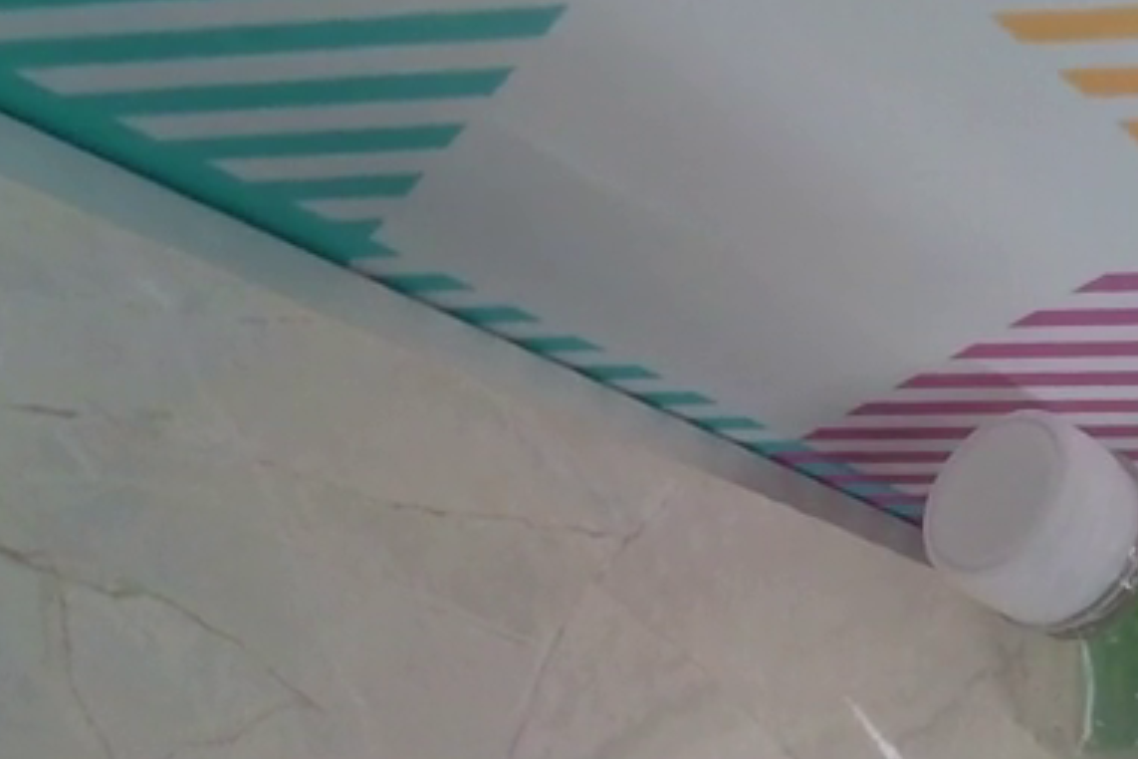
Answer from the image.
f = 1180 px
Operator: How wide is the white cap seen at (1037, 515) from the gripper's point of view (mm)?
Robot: 35 millimeters
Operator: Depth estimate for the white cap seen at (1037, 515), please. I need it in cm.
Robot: 18.3 centimeters
